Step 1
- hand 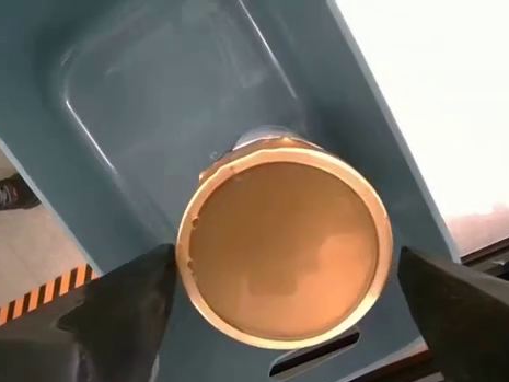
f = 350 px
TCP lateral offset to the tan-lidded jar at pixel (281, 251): 0.004 meters to the left
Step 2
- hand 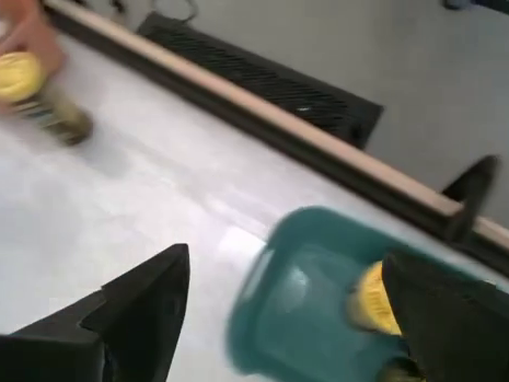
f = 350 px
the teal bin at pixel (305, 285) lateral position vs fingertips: 0.038 meters to the right
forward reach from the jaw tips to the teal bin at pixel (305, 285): 0.199 meters
